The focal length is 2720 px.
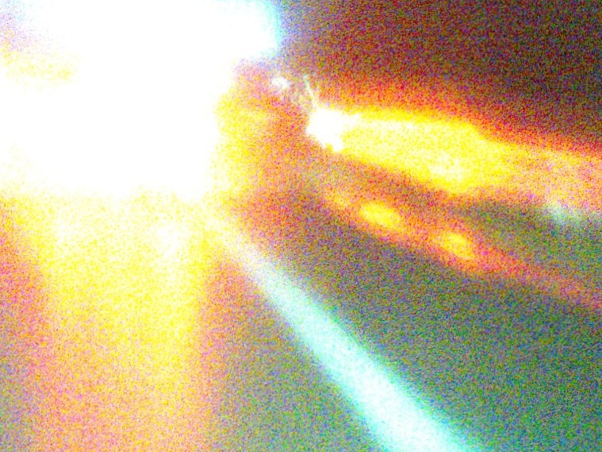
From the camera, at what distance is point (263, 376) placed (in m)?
14.6

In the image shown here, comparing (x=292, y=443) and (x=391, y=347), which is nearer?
(x=292, y=443)

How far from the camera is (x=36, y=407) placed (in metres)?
13.3

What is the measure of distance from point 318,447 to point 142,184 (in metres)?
23.6

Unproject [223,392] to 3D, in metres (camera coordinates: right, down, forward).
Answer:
(-0.39, 0.83, 13.73)

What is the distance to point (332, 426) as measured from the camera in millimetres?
12545

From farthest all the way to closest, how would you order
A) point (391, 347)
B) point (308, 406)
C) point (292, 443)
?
point (391, 347), point (308, 406), point (292, 443)

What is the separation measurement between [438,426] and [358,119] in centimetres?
4914

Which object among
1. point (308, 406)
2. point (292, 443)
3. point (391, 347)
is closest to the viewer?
point (292, 443)

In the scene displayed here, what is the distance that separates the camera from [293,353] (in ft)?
53.0

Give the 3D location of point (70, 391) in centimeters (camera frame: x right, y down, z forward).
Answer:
(-118, 84, 1394)

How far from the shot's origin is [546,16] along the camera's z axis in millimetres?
38939

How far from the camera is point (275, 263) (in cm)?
2489

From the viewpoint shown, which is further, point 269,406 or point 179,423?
point 269,406

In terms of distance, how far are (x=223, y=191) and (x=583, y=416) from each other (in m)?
22.3

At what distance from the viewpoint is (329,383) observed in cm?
1469

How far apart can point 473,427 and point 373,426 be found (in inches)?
23.0

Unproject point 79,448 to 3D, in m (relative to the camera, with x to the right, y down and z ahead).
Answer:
(-0.97, 0.97, 11.96)

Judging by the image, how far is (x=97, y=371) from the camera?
1473cm

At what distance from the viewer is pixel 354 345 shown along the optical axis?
642 inches

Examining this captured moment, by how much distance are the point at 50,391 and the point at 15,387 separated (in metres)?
0.29

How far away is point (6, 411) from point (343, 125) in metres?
49.2

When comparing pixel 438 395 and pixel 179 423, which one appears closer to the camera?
pixel 179 423
